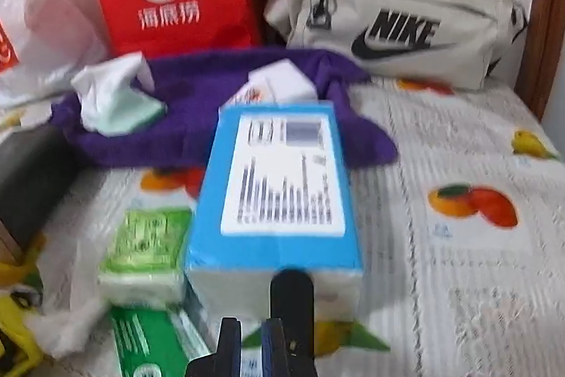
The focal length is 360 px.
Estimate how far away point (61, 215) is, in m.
0.29
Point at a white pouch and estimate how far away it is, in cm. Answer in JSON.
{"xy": [33, 40], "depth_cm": 38.9}
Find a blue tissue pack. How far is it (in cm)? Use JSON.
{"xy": [276, 198], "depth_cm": 19.2}
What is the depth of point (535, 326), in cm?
17.7
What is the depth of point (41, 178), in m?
0.27
